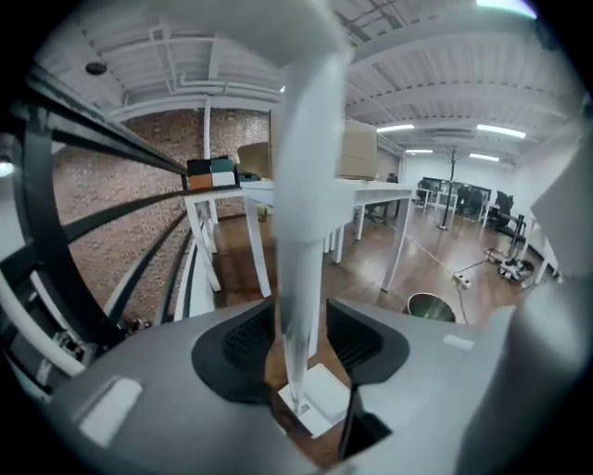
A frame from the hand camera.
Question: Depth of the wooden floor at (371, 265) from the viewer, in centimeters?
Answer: 122.8 centimeters.

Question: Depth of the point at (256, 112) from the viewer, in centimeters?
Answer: 216.8 centimeters.

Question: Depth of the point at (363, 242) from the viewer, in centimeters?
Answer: 165.3 centimeters.

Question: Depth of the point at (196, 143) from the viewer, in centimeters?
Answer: 185.1 centimeters.

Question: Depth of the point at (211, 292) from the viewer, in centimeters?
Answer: 88.4 centimeters.

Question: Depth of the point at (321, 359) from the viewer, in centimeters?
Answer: 55.1 centimeters.

